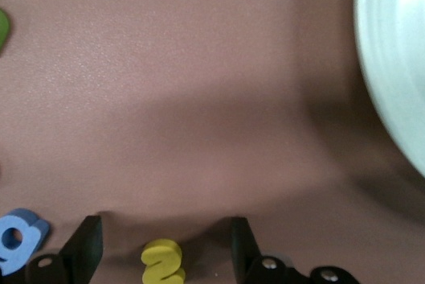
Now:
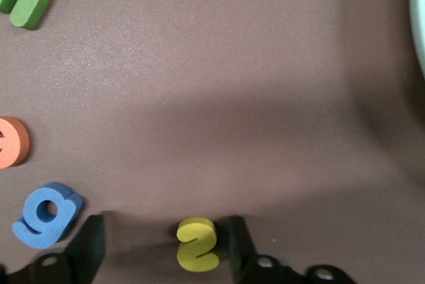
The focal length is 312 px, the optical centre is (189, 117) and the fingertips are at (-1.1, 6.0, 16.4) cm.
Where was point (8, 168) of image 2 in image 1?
out of view
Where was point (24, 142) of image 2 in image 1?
out of view
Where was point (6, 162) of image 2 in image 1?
out of view
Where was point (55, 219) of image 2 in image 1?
[20, 246]
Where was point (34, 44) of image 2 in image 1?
out of view
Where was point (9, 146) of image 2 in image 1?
out of view
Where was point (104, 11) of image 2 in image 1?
[63, 39]
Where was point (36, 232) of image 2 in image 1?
[2, 260]
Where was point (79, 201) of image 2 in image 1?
[44, 227]
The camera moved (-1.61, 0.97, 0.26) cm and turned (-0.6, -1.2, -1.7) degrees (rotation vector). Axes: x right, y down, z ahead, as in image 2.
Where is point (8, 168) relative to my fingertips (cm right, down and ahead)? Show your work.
In image 1: out of view, so can't triangulate
Depth ≈ 15.8 cm
Right of the camera = (x − centre x) × depth / focal length = (8 − 189) × 15.8 / 312 = -9.2 cm
Down from the camera = (y − centre y) × depth / focal length = (168 − 117) × 15.8 / 312 = 2.6 cm
Offset = (right, down, depth) − fingertips = (-9.2, 2.6, 15.8) − (-1.1, 6.0, 16.4) = (-8.1, -3.4, -0.6) cm
Would closing now pinch that exact spot? no
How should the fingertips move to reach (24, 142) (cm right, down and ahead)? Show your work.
In image 1: out of view, so can't triangulate
Depth ≈ 15.1 cm
Right of the camera = (x − centre x) × depth / focal length = (24 − 189) × 15.1 / 312 = -8.0 cm
Down from the camera = (y − centre y) × depth / focal length = (142 − 117) × 15.1 / 312 = 1.2 cm
Offset = (right, down, depth) − fingertips = (-8.0, 1.2, 15.1) − (-1.1, 6.0, 16.4) = (-6.9, -4.8, -1.3) cm
Would closing now pinch that exact spot? no
